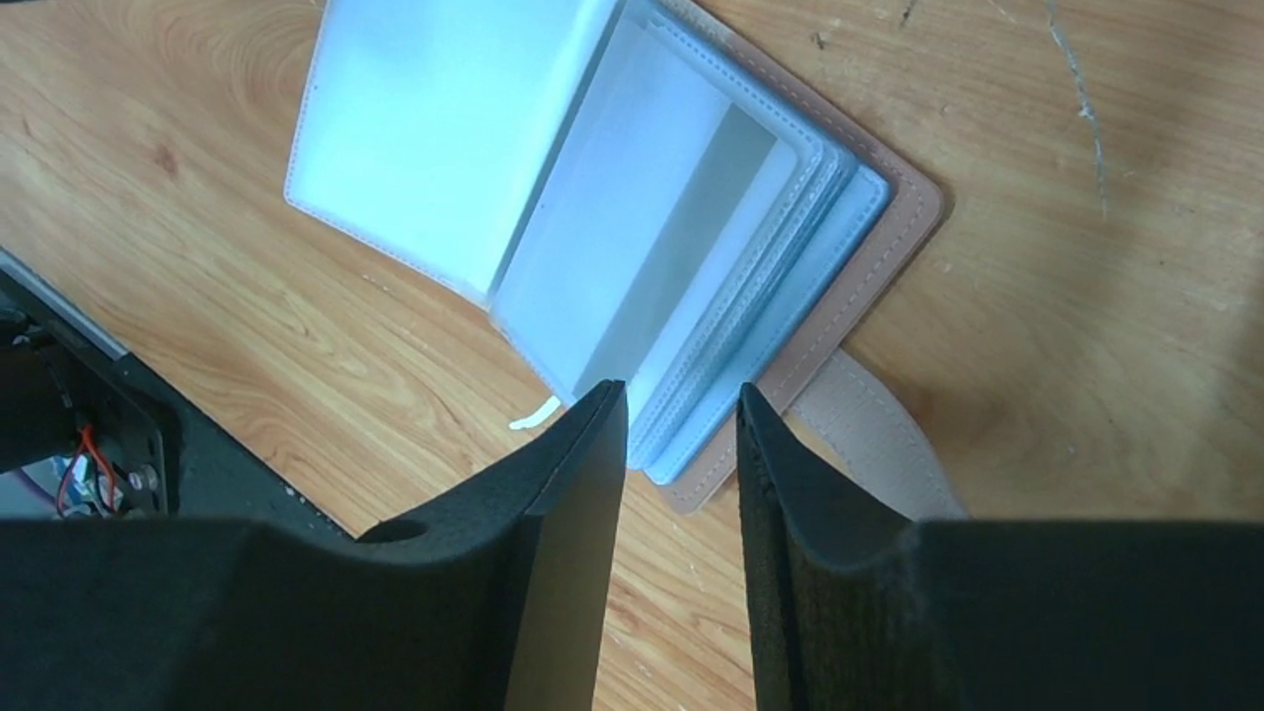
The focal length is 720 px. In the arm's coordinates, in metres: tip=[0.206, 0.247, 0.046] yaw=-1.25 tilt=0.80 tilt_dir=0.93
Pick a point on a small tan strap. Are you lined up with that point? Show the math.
Small tan strap: pixel (845, 404)
Going straight down, the gripper lands at: (720, 373)
Error right in the picture ≈ 0.025 m
Error up in the picture ≈ -0.007 m
Picture right, in the arm's axes = (cos(yaw), sin(yaw)) = (cos(-1.25), sin(-1.25)) = (0.315, -0.949)
Picture up, in the arm's axes = (-sin(yaw), cos(yaw)) = (0.949, 0.315)
Move = error right · picture right + error up · picture up = 0.025 · (0.315, -0.949) + (-0.007) · (0.949, 0.315) = (0.001, -0.026) m
New position = tip + move = (0.206, 0.247) + (0.001, -0.026) = (0.207, 0.221) m
Distance to move = √(0.001² + (-0.026)²) = 0.026 m
Lined up (within 0.02 m)? 0.026 ≥ 0.02, so no
